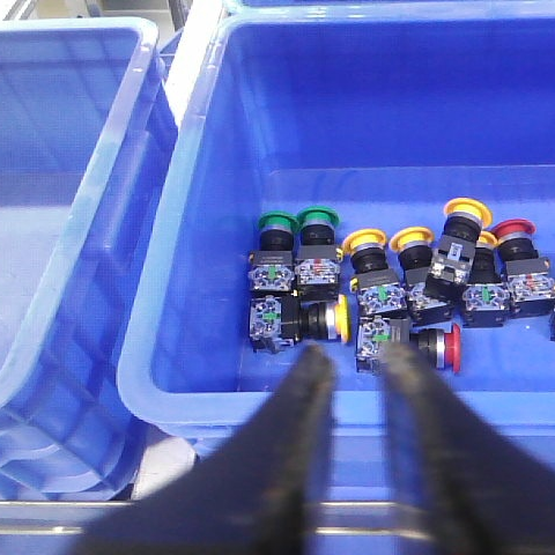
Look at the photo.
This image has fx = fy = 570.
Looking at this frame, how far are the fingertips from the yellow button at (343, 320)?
0.306 m
